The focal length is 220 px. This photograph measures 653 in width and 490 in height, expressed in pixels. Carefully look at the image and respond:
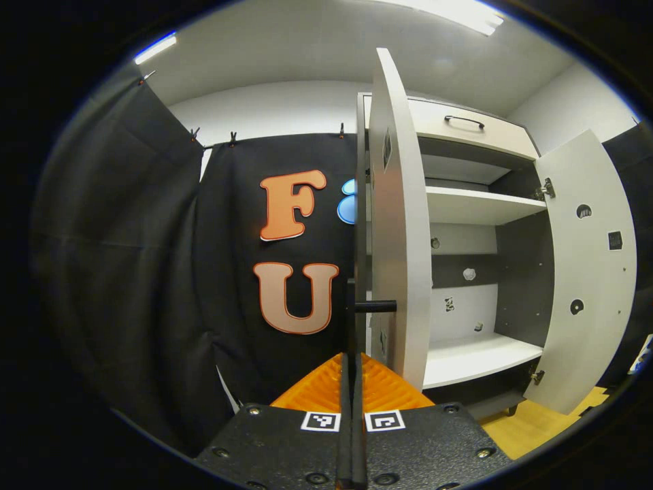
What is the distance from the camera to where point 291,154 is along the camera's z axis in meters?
0.390

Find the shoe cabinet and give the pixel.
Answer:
(477, 205)

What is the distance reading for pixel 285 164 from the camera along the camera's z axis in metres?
0.391

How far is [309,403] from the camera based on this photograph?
0.212 feet

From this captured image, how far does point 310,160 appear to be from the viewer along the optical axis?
1.262 ft

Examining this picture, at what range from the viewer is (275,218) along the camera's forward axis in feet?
1.259

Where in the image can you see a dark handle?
(464, 121)
